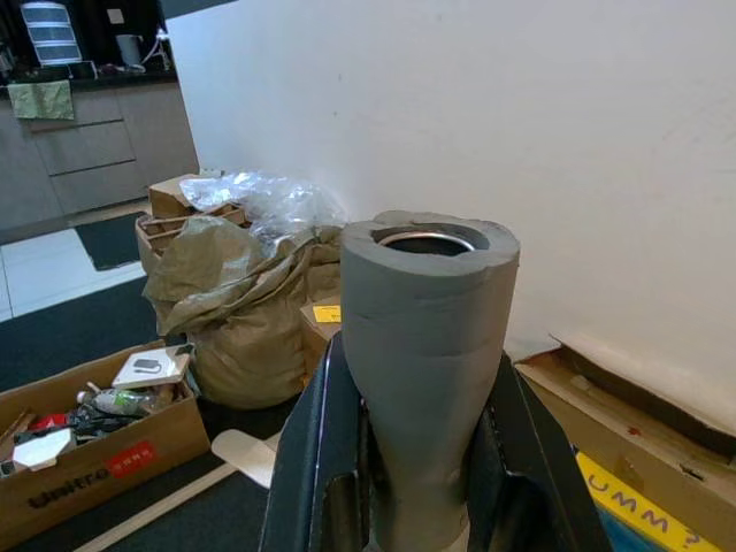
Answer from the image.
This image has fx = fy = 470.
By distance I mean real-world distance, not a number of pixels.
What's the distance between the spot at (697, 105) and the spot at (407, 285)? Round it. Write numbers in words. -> seventy-four centimetres
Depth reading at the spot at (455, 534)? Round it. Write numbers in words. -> nine centimetres
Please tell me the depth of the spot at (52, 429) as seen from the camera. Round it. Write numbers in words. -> one hundred three centimetres
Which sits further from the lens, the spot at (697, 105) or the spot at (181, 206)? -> the spot at (181, 206)
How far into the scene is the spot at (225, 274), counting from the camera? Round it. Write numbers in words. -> one hundred seventeen centimetres
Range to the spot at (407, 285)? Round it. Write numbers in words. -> six centimetres
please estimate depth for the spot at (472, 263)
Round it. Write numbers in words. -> six centimetres
